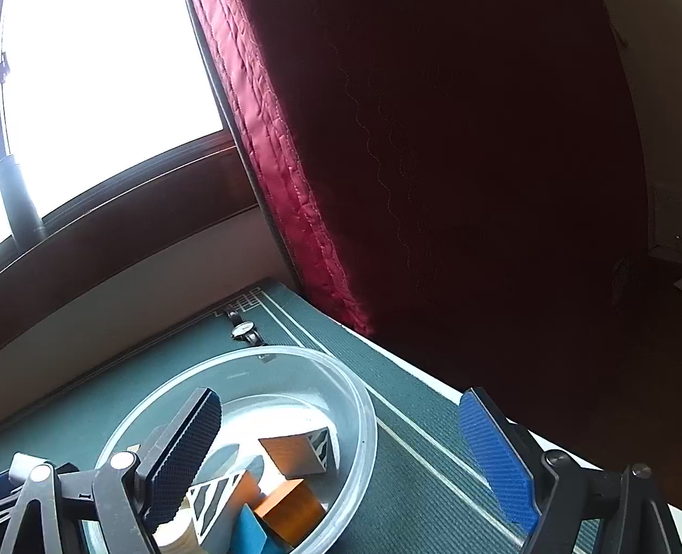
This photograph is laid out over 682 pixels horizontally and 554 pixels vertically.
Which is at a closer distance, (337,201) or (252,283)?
(337,201)

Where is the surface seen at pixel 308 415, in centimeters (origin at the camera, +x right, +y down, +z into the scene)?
(-2.5, 10.4, 23.4)

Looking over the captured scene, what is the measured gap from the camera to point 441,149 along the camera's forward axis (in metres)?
0.335

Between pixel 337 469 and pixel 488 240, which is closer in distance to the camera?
pixel 337 469

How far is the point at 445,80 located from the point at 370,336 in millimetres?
311

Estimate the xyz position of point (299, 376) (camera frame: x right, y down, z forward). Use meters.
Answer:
(-0.034, 0.081, 0.261)

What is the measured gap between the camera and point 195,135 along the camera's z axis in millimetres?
596

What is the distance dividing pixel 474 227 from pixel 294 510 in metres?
0.345

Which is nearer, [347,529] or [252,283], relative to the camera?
[347,529]

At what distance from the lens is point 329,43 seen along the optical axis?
0.898ft

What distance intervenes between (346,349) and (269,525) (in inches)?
7.61

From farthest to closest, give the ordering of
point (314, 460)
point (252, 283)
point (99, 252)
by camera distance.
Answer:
point (252, 283) → point (99, 252) → point (314, 460)

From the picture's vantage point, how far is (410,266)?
1.138 feet

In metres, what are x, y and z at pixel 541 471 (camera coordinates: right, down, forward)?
(0.050, 0.047, 0.060)

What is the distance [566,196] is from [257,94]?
1.588ft

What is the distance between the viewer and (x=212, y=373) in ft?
0.911

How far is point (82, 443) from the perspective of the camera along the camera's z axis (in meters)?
0.257

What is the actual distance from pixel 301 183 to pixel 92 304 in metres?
0.405

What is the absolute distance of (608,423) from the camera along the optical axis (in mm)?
445

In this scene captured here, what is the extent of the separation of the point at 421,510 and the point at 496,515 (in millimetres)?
41

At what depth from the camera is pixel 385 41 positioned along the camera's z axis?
0.291 metres

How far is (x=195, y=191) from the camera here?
19.00 inches

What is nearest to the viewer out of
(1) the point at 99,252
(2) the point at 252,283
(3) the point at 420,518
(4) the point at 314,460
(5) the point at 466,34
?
(3) the point at 420,518
